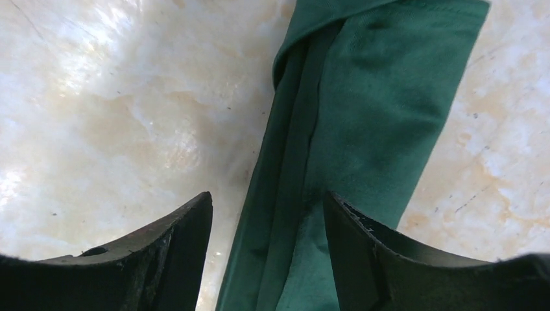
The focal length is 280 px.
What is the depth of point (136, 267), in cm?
6.5
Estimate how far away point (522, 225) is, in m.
0.184
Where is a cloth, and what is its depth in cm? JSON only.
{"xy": [371, 59], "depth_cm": 13.9}
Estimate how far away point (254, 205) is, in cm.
15.2
